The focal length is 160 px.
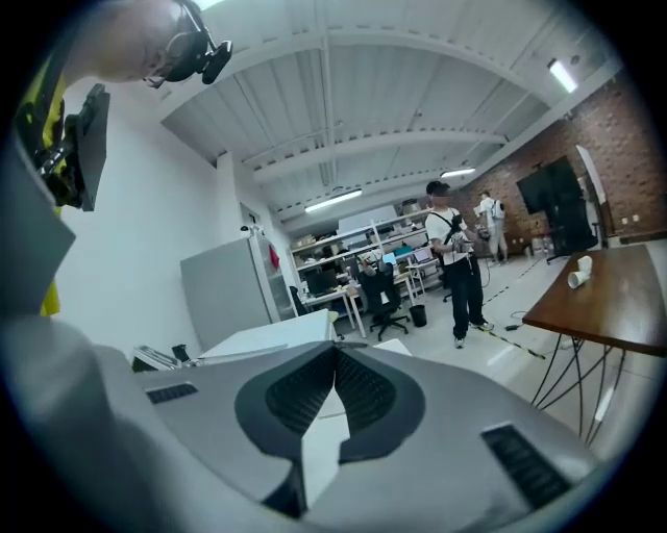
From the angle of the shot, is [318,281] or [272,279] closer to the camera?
[272,279]

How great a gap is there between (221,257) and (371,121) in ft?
7.810

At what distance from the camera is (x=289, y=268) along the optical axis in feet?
10.762

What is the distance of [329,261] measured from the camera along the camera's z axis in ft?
12.085

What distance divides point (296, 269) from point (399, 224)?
2.728 metres

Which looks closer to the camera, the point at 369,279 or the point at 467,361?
the point at 467,361

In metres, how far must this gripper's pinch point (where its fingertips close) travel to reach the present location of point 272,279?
0.871

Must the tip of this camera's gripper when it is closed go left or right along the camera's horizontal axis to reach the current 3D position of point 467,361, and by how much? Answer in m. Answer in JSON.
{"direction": "right", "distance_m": 1.227}

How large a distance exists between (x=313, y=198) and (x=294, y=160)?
4.957ft

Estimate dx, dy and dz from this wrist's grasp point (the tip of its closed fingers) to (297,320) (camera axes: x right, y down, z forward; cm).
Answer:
(-13.8, 16.8, 48.7)

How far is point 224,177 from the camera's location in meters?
1.433

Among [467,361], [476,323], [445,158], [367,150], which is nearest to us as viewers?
[467,361]

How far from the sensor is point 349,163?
2587 millimetres

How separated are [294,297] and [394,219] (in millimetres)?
2660

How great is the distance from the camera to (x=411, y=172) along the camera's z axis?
3.389 metres

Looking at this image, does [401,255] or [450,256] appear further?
[401,255]

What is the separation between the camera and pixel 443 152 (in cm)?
265.6

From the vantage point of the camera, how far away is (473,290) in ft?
4.299

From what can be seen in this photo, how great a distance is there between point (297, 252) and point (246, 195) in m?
1.936

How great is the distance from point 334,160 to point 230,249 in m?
1.973

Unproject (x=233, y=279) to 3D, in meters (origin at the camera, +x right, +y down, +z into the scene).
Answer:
(-0.553, 0.084, 0.782)

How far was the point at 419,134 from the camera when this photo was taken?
1.939m

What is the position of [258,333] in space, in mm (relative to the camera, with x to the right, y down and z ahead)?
(-284, 262, 534)

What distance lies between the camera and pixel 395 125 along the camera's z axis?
1792 millimetres

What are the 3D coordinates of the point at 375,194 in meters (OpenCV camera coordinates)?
(1.071, -1.819, 3.808)

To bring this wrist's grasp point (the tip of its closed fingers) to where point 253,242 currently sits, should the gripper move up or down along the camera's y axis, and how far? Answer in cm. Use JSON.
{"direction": "up", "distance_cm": 17.5}

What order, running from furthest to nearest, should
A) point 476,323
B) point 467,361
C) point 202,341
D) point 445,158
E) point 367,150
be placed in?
point 445,158 → point 367,150 → point 476,323 → point 467,361 → point 202,341
